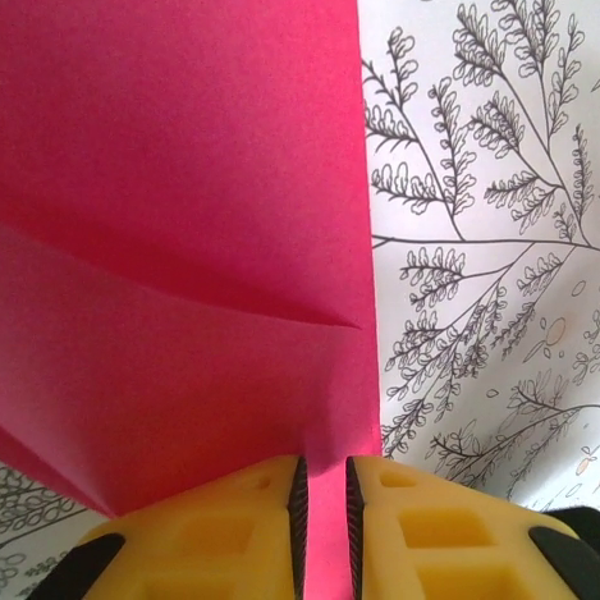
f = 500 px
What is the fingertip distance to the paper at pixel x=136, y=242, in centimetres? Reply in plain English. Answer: The paper at pixel x=136, y=242 is located 5.6 cm from the end effector's fingertips.
